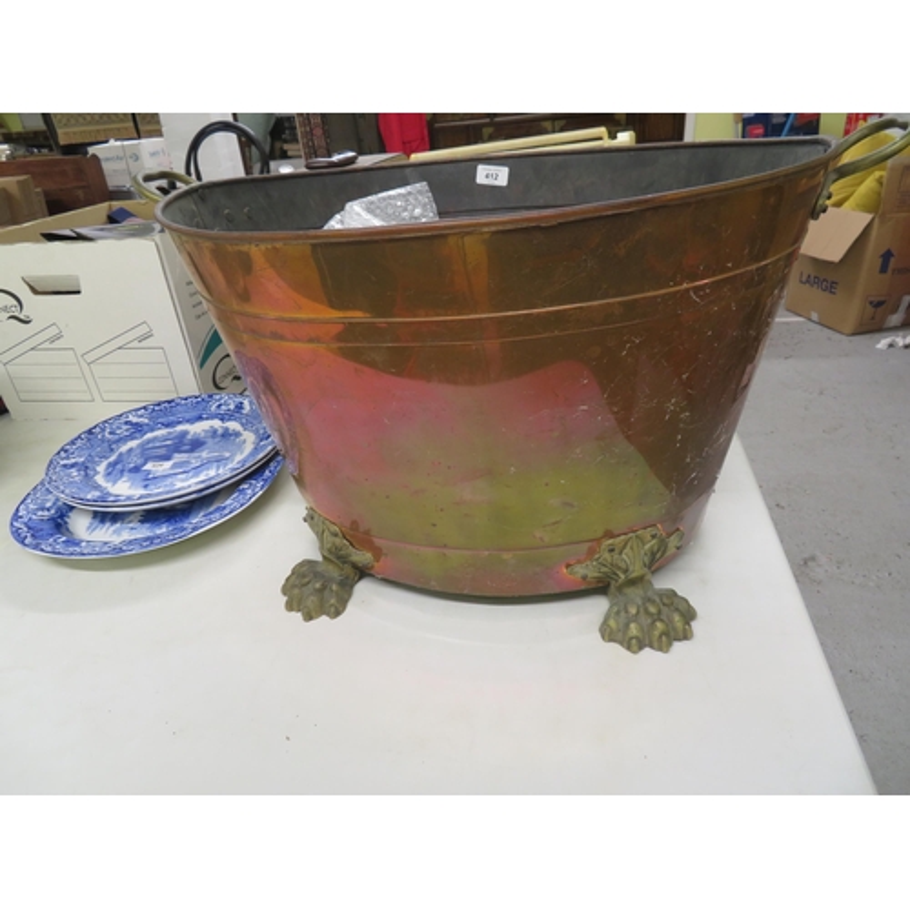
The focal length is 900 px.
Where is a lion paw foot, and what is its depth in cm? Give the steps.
Location: (648, 619)
Endpoints: (601, 625), (696, 614)
Apparent size = √((696 - 601)² + (625 - 614)²) = 96 px
Physical size ≈ 7.7 cm
Distance from the camera = focal length · physical size / apparent size = 900 · 7.7 / 96 = 72.2 cm
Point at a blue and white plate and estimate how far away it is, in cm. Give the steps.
Location: (126, 528)
Endpoints: (13, 535), (272, 481)
Apparent size = √((272 - 13)² + (535 - 481)²) = 265 px
Physical size ≈ 25.5 cm
Distance from the camera = focal length · physical size / apparent size = 900 · 25.5 / 265 = 86.6 cm
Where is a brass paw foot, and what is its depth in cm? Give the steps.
Location: (637, 592)
Endpoints: (617, 537), (665, 652)
Apparent size = √((665 - 617)² + (652 - 537)²) = 125 px
Physical size ≈ 10.0 cm
Distance from the camera = focal length · physical size / apparent size = 900 · 10.0 / 125 = 72.0 cm
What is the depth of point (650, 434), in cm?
65.8
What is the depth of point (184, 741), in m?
0.69
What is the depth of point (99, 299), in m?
1.02
